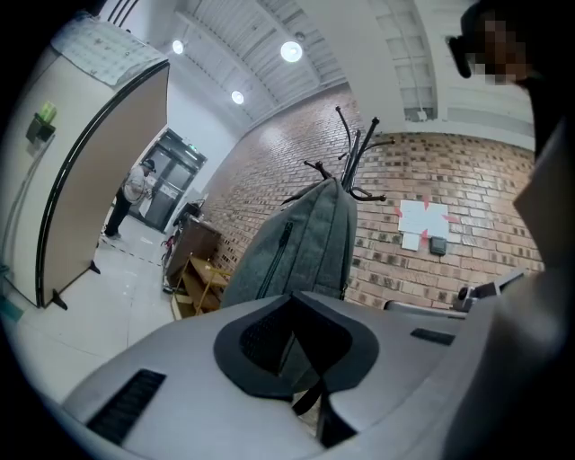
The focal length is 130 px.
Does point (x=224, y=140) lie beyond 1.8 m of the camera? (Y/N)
Y
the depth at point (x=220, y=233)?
1.84 m
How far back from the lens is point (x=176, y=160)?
3.11 m
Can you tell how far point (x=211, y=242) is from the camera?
1.64 m
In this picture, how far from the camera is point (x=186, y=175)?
3.46 m
